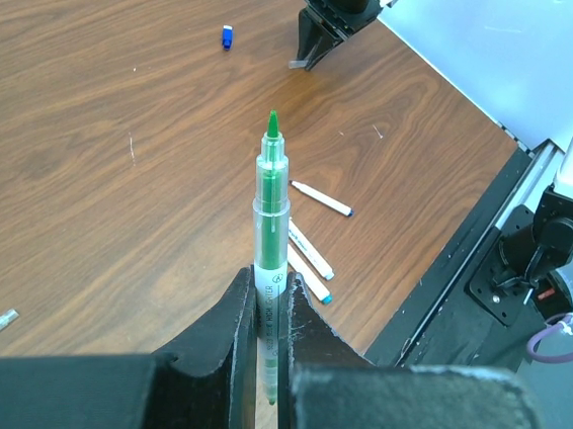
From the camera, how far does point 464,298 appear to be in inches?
18.83

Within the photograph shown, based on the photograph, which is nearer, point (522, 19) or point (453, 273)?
point (453, 273)

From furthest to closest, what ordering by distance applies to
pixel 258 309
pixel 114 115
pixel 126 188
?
1. pixel 114 115
2. pixel 126 188
3. pixel 258 309

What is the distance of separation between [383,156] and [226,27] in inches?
11.28

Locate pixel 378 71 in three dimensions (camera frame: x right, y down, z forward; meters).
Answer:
(0.150, -0.235, 0.641)

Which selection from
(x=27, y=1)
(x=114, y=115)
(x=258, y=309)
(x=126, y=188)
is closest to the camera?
(x=258, y=309)

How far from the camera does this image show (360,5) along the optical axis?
0.50 m

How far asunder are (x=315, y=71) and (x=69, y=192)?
1.249ft

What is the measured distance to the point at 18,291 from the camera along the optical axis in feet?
1.13

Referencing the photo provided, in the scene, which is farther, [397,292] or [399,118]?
[399,118]

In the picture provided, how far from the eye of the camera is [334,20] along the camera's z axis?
1.661 ft

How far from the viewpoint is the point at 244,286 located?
0.12 m

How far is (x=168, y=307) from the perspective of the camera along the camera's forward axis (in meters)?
0.38

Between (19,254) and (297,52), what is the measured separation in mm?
455

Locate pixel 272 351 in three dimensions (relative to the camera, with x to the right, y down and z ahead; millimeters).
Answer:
(-3, 26, 76)

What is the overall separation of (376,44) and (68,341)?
62.9cm

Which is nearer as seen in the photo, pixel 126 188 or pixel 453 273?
pixel 126 188

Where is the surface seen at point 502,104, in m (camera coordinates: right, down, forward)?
(0.398, -0.202, 0.712)

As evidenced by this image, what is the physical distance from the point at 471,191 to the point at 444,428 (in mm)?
610

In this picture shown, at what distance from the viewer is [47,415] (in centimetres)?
3.0

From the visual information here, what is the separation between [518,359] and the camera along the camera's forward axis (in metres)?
0.46

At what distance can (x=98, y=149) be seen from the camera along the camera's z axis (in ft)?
1.41

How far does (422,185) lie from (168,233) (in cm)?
35.0
